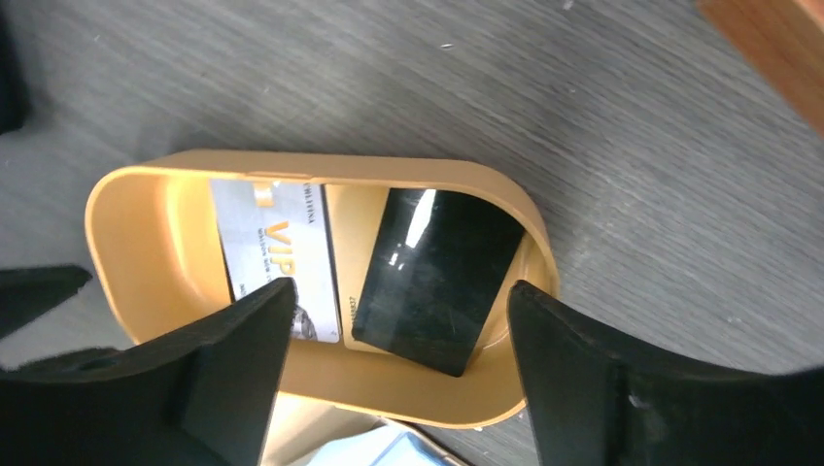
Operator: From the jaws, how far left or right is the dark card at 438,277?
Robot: About 1.6 cm right, I think.
